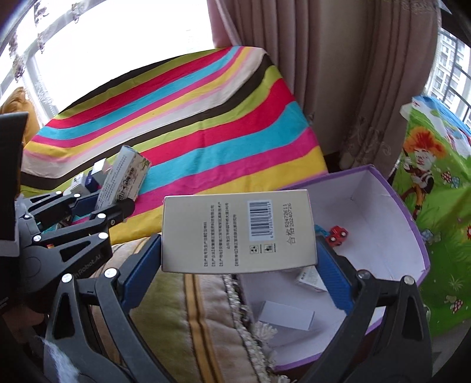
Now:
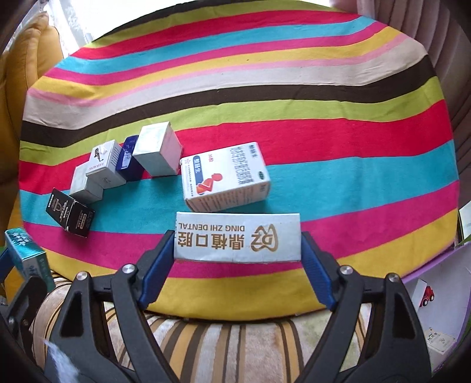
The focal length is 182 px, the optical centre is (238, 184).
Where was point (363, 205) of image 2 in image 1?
[199, 170]
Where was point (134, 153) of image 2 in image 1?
[91, 173]
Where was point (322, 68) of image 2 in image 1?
[197, 103]
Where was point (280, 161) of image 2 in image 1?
[155, 164]
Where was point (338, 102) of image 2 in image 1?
[200, 122]
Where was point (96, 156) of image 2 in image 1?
[74, 181]
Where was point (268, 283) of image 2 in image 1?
[144, 216]
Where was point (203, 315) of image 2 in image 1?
[119, 240]
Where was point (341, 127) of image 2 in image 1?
[194, 136]
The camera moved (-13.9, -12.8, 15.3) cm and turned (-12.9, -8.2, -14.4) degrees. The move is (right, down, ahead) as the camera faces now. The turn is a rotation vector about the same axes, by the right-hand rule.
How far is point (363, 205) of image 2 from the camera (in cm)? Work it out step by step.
In image 1: (199, 170)
Lens distortion: too large to triangulate
Depth by eye ≈ 15.7 cm
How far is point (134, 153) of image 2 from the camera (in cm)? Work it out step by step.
In image 1: (91, 173)
Lens distortion: too large to triangulate
Depth by eye ≈ 15.2 cm
